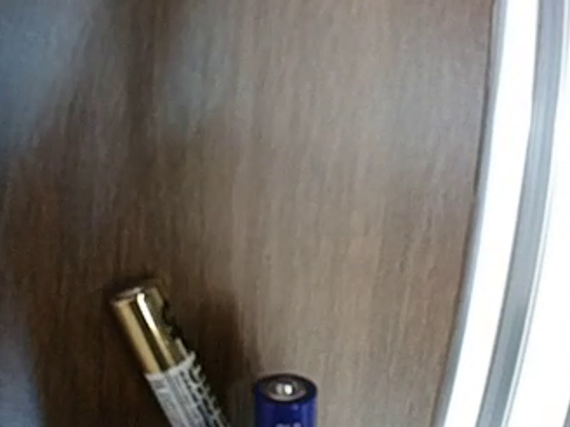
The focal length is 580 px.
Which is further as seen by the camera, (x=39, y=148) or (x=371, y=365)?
(x=371, y=365)

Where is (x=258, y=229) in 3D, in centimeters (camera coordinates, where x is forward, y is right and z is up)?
(11.4, -0.5, -0.3)

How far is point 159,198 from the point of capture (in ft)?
0.355

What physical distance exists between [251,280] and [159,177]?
0.027 metres

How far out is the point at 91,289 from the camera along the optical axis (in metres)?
0.107

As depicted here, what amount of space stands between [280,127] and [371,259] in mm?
33

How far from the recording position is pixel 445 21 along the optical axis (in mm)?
117

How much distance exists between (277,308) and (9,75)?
0.069 meters

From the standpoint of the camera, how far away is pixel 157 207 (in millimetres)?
108

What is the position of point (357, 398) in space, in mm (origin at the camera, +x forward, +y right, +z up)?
(124, 16, -41)

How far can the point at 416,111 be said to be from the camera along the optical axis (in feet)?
0.387

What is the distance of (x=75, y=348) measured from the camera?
108 millimetres

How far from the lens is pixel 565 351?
0.136 m

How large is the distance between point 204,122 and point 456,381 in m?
0.081

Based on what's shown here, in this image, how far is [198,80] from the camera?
0.351 feet

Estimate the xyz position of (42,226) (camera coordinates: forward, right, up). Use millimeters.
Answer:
(104, -46, -3)

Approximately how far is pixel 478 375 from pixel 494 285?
22 millimetres

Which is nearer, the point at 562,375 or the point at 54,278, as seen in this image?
the point at 54,278

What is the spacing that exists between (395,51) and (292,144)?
2.9 centimetres

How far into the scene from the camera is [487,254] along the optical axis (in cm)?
12.6

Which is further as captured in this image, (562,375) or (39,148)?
(562,375)
